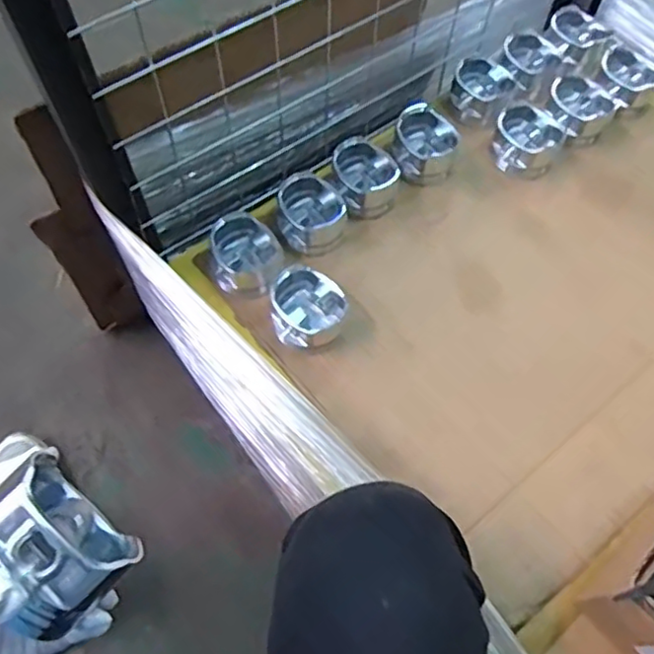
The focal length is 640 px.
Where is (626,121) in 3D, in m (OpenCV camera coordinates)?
(0.369, -0.253, 0.797)

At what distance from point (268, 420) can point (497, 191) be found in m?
0.387

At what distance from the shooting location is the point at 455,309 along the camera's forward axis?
2.224 feet

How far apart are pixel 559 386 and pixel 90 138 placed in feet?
1.610

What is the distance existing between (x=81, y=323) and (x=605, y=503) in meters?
0.716

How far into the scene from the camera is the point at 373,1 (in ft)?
2.008

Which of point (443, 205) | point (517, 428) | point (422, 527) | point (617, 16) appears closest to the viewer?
point (422, 527)

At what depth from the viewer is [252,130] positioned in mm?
657

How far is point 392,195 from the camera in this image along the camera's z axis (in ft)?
2.329

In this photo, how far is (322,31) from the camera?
1.976 ft

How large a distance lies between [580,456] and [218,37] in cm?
48.9

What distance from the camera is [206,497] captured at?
0.840 meters

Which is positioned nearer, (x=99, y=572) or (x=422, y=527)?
(x=99, y=572)

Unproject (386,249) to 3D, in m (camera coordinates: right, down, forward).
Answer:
(0.065, -0.086, 0.709)

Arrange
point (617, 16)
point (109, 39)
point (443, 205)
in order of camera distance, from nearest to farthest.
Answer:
1. point (109, 39)
2. point (443, 205)
3. point (617, 16)

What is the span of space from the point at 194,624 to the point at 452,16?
0.777 meters

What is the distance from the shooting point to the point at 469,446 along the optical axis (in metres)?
0.612

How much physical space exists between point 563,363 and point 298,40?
406 millimetres

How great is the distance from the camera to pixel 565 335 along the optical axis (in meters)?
0.667

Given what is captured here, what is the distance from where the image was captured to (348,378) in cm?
64.7

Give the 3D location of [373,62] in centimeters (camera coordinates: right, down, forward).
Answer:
(5.0, -28.8, 69.3)

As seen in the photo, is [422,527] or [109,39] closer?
[422,527]

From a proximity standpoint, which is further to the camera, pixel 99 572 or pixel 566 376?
pixel 566 376
